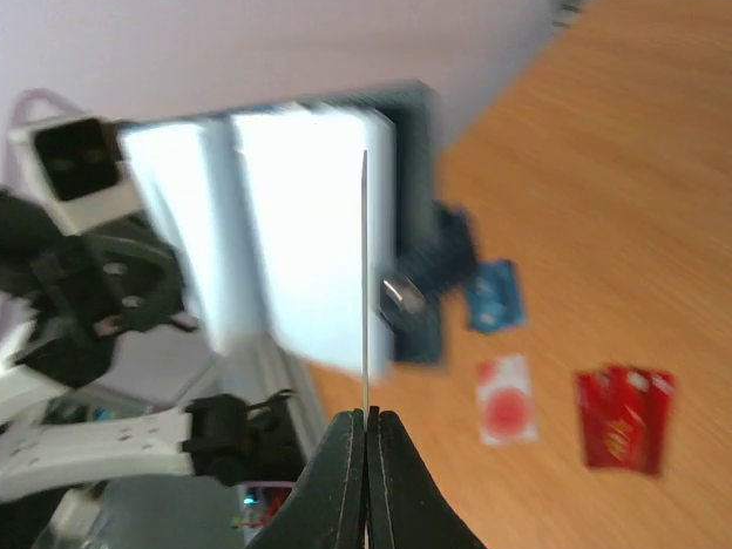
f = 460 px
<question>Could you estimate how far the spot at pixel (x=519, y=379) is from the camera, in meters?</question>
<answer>0.46 meters.</answer>
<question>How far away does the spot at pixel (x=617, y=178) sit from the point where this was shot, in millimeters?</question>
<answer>500 millimeters.</answer>
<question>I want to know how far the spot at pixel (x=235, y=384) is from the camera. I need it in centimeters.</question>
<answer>78 centimeters.</answer>
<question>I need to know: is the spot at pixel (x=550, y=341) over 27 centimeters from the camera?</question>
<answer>Yes.</answer>
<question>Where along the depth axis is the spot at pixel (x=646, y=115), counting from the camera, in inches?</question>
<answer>20 inches.</answer>
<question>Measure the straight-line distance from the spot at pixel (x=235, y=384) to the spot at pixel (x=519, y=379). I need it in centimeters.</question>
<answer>50 centimeters.</answer>
